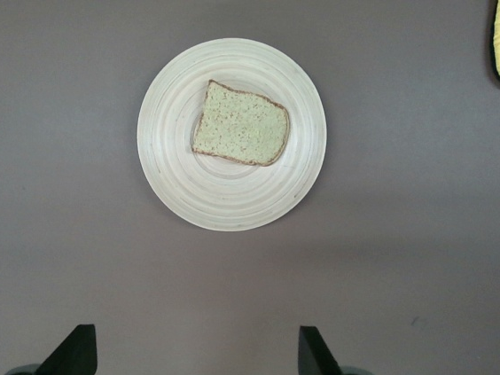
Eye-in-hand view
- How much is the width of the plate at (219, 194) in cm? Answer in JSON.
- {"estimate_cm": 29.8}
